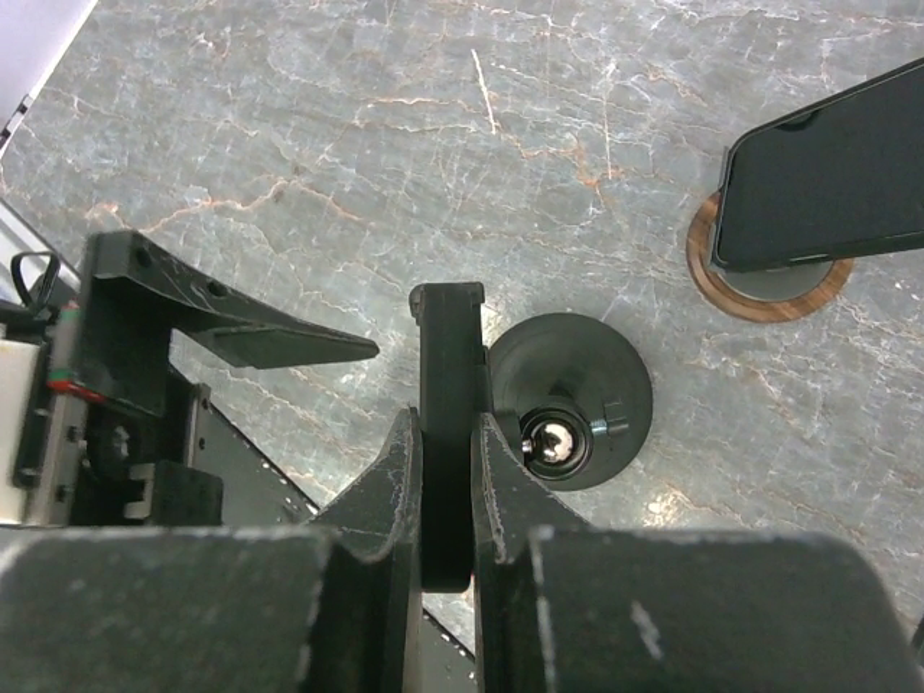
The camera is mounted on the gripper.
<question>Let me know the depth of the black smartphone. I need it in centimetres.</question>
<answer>about 23.7 cm</answer>
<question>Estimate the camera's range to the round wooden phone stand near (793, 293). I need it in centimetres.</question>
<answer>about 33.2 cm</answer>
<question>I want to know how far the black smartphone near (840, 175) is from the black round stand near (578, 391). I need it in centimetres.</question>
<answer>about 17.5 cm</answer>
